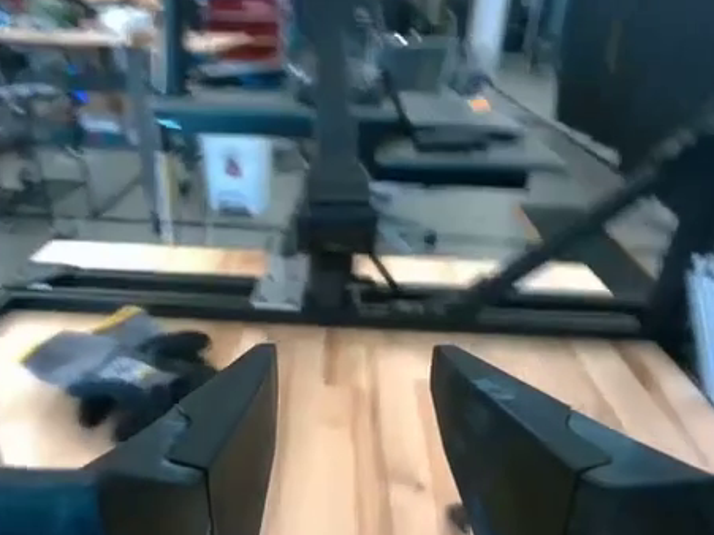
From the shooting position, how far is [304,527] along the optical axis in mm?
348

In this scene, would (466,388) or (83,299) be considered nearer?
(466,388)

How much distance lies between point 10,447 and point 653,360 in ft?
2.004

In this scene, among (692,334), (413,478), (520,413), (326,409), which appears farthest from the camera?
(692,334)

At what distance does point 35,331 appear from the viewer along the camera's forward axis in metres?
0.511

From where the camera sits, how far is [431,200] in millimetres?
3367

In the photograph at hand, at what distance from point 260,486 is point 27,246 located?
298.1cm

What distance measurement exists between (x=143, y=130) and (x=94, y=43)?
20.97 inches

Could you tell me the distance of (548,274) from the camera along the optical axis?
0.698 m

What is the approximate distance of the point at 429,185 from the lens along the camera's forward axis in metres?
0.993

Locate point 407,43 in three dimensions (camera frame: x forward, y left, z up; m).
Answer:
(2.055, -0.195, 0.883)

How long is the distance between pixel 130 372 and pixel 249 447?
39.7 cm

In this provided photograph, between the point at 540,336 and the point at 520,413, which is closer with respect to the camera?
the point at 520,413

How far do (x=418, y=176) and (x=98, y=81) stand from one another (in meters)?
2.385

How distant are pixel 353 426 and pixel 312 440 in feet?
0.127

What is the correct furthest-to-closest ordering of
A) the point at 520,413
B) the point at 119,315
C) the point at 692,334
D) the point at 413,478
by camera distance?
the point at 692,334, the point at 119,315, the point at 413,478, the point at 520,413

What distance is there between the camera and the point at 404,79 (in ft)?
6.964

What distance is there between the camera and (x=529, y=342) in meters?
0.570

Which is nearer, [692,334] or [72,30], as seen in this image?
[692,334]

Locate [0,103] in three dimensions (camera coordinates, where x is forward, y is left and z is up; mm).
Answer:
(2451, 1816, 839)

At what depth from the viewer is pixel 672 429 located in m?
0.467

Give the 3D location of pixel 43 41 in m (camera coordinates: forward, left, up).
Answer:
(2.261, 1.460, 1.054)

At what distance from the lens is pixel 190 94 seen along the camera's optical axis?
98.2 centimetres
